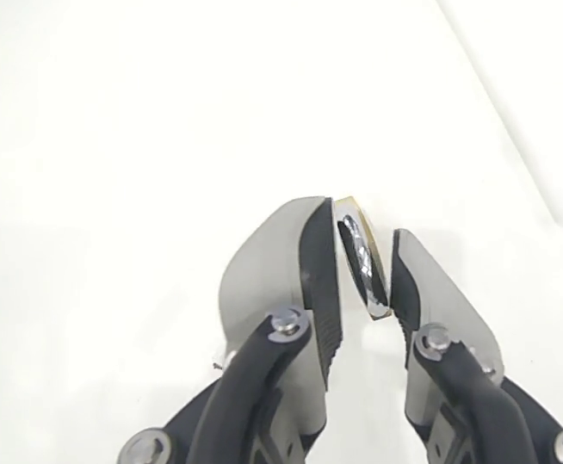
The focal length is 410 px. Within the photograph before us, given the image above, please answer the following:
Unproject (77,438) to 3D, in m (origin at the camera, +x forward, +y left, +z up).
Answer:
(0.196, 0.089, -0.091)

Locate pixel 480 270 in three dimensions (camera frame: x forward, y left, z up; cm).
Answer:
(16.3, -8.4, -1.6)

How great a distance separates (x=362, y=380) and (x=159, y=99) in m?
0.150

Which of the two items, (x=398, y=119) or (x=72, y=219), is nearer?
(x=398, y=119)

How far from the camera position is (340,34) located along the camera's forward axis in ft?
0.582

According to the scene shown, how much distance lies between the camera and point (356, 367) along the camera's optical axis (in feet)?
0.565

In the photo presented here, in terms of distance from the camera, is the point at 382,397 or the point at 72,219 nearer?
the point at 382,397

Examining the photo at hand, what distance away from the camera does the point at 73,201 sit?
0.650ft

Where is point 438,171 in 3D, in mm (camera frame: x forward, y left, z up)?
(167, -66, 26)

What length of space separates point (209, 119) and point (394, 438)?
0.159 meters

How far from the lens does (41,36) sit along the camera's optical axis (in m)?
0.203

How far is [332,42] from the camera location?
178 mm

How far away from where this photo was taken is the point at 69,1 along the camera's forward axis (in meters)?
0.202

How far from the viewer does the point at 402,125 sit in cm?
17.1

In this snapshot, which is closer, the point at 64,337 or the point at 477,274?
the point at 477,274

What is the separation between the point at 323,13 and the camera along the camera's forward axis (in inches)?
7.05

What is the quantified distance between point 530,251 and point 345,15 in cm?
13.0

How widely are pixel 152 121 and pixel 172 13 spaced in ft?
0.159

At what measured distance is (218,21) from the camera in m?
0.188

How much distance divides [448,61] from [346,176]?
6.7 centimetres

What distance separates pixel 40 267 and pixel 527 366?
0.711 feet
